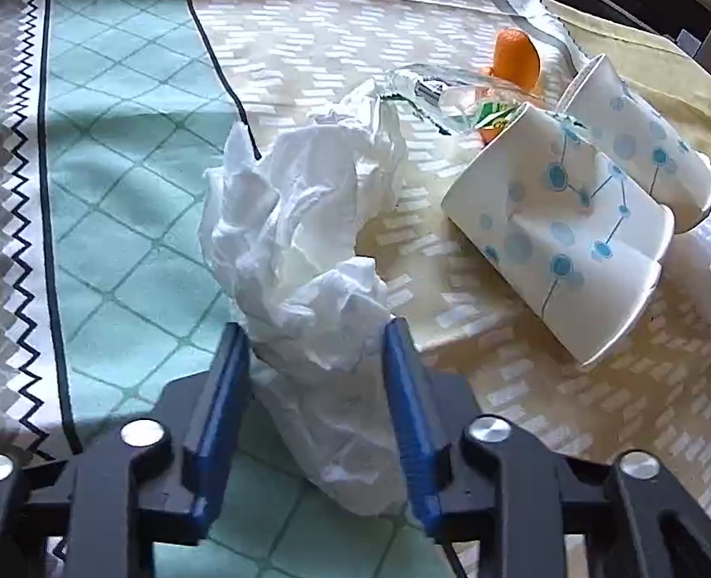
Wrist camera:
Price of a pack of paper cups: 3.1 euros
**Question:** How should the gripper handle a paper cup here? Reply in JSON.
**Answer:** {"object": "paper cup", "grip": "gentle", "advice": "Close the jaws slowly around the sides, as the cup can easily crush."}

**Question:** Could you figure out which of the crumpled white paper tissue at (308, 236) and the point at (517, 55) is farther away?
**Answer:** The point at (517, 55) is the farther one.

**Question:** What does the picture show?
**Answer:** A gripper reaches around a crumpled white tissue on a patterned cloth, with paper cups, a clear plastic item and something orange nearby.

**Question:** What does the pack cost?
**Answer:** The pack costs 3.1 euros.

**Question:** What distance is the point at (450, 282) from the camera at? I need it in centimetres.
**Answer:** 17.8 cm, roughly.

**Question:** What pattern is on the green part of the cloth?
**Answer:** Criss-crossing diamond lines

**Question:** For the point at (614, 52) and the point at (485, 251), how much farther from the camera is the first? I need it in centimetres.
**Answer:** Looks like 25.9 cm.

